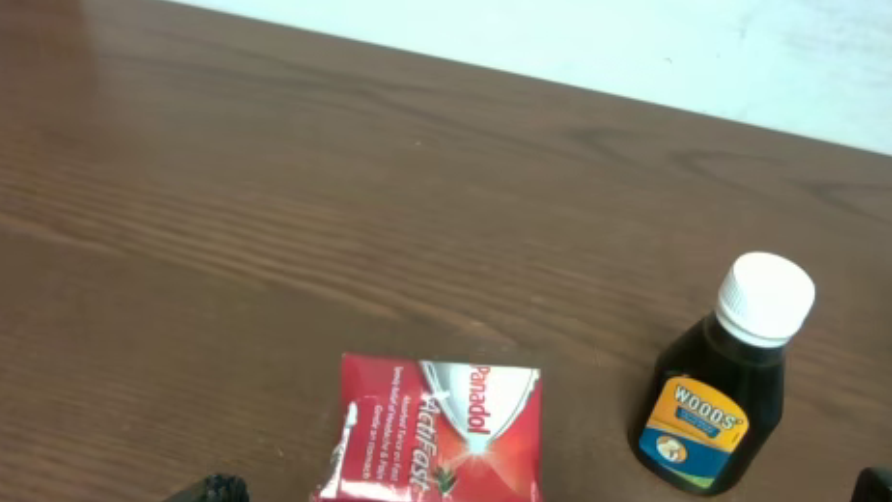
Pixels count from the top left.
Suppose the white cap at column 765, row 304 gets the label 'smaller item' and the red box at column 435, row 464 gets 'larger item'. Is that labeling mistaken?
no
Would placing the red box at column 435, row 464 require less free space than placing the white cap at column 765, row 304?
no
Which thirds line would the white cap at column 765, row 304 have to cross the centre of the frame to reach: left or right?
left
